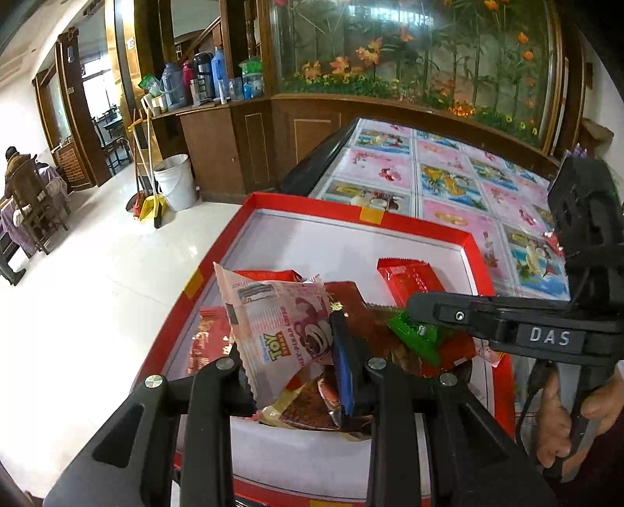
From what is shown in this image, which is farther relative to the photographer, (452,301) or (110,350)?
(110,350)

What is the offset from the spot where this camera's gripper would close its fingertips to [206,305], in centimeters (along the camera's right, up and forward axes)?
(-7.6, -0.6, 5.4)

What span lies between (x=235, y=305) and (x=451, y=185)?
0.432m

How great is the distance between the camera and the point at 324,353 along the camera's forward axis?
9.5cm

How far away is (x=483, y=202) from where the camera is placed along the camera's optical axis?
0.320m

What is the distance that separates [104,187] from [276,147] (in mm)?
2628

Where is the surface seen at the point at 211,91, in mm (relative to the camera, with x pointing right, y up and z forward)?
(-594, 1101, 1264)

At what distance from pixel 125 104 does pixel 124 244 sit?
1201 mm

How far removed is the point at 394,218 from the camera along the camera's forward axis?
0.245 metres

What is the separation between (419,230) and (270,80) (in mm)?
1386

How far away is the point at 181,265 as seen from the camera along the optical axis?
4.277 feet

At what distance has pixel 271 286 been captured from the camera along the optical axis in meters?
0.097

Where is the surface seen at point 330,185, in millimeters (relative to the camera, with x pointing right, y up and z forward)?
(47, 106, 352)

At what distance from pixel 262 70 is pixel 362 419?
1533 millimetres

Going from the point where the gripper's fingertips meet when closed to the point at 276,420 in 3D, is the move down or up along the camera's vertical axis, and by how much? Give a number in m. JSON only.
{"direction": "down", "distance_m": 0.053}

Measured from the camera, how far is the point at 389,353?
0.425 feet

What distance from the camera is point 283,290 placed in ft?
0.325

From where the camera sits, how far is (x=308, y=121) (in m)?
1.248

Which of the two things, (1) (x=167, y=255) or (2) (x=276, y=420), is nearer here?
(2) (x=276, y=420)

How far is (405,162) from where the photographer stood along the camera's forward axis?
416mm

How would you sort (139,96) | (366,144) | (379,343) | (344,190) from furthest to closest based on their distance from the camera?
(139,96) > (366,144) > (344,190) > (379,343)

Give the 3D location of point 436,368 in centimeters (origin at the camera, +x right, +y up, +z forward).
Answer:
(9.4, -7.8, 13.3)

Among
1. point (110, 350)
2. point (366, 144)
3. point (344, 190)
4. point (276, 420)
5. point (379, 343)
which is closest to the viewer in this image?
point (276, 420)

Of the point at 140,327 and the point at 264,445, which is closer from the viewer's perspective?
the point at 264,445

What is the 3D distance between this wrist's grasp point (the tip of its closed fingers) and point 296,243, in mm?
123

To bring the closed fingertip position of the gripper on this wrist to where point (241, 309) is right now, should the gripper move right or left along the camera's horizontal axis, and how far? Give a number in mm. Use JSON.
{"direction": "left", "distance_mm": 20}

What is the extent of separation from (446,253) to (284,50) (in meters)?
1.451
